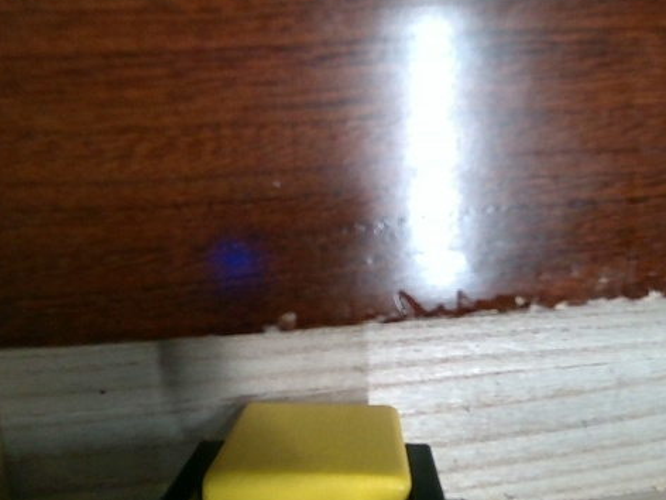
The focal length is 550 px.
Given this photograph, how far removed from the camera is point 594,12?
101 mm

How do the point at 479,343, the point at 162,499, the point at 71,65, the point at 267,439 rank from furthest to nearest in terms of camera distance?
the point at 479,343
the point at 267,439
the point at 162,499
the point at 71,65

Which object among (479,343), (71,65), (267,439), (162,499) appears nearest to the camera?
(71,65)

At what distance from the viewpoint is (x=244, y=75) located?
0.094 metres

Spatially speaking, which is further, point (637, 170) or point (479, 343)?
point (479, 343)

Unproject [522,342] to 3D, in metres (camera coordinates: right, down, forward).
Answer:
(0.069, 0.034, 0.196)

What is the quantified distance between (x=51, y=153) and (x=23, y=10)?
2.3 cm

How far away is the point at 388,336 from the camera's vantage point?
0.622 ft

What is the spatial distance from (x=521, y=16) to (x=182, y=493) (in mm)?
124

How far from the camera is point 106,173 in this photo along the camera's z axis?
0.092m

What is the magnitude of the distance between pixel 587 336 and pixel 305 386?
0.106 metres

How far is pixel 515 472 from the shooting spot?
7.82 inches

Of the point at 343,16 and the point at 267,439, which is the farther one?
the point at 267,439

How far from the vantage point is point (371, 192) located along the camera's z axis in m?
0.097

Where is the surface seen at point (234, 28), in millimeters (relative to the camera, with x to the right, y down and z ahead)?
(-16, -37, 93)

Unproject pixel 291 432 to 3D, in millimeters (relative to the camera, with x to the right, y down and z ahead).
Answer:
(-12, 51, 151)

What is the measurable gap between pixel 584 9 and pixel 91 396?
174 millimetres

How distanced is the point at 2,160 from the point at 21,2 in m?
0.025

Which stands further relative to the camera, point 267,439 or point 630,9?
point 267,439

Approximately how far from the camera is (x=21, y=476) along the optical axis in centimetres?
17.7

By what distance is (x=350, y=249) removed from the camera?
0.097 meters

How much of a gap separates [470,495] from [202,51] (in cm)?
17.7

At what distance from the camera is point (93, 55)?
9.1 cm
